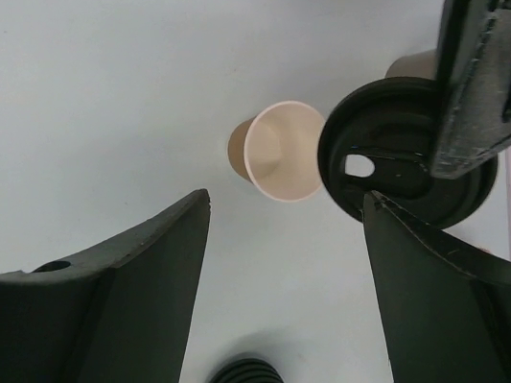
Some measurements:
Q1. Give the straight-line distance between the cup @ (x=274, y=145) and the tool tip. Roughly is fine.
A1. About 270 millimetres.

